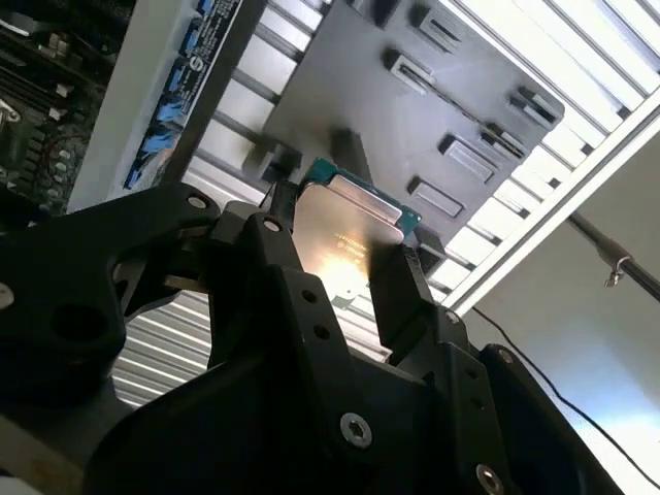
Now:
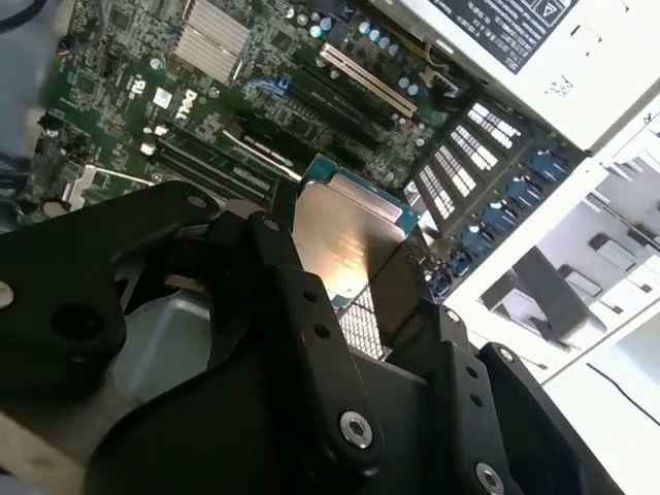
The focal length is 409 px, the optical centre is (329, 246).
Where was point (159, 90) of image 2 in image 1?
out of view
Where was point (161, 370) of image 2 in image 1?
out of view
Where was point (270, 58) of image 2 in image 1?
out of view
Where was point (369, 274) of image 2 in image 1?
moved
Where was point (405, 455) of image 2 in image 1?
on the gripper
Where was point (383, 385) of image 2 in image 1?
on the gripper
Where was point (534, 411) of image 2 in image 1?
on the gripper
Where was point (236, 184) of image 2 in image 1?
out of view
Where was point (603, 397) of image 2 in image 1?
hidden
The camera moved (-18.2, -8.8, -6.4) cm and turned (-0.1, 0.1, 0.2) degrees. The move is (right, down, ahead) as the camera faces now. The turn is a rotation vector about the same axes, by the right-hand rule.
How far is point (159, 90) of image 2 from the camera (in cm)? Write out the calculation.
Same point in image 1: out of view, so can't triangulate
Depth by eye ≈ 32.3 cm
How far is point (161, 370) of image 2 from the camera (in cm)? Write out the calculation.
Same point in image 1: out of view, so can't triangulate
Depth by eye ≈ 36.0 cm
